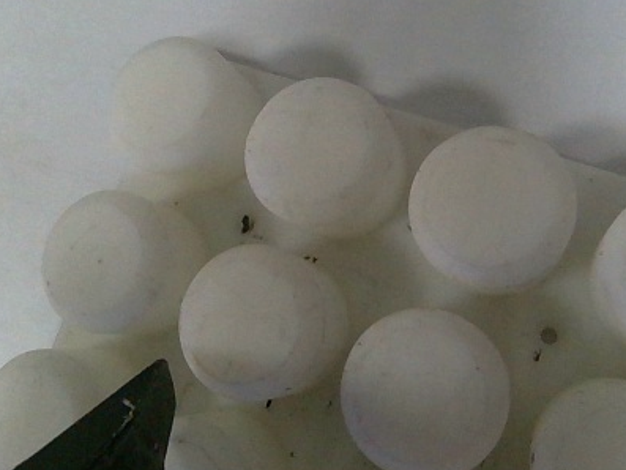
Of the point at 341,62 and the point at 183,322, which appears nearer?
the point at 183,322

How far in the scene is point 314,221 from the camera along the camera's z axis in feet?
0.343

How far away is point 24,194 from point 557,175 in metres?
0.119

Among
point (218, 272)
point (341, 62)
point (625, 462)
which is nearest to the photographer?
point (625, 462)

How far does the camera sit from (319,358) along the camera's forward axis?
10.2cm

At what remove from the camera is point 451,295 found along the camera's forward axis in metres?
0.109

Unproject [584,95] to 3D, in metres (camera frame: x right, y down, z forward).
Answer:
(0.049, -0.025, 0.110)

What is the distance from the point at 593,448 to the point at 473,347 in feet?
0.069

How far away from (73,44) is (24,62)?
1.4 cm

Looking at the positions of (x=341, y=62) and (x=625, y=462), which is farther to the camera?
(x=341, y=62)

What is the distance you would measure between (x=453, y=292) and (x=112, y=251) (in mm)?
60

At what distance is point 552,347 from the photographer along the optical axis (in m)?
0.102

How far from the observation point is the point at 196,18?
0.455 feet

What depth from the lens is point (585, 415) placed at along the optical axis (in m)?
0.083

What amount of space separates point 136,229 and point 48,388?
0.102ft

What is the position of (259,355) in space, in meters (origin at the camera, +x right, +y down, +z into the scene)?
(-0.008, 0.019, 0.100)

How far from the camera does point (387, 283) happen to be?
11.3cm

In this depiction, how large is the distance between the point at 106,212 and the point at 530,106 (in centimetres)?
7.9

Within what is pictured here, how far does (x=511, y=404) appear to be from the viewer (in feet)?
0.338

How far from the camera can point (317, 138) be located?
0.339 feet

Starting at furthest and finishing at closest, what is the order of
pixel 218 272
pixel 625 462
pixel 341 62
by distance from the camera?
1. pixel 341 62
2. pixel 218 272
3. pixel 625 462

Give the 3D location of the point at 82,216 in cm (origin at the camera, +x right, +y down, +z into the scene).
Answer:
(-4.1, -0.3, 11.5)

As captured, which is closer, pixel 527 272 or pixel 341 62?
pixel 527 272
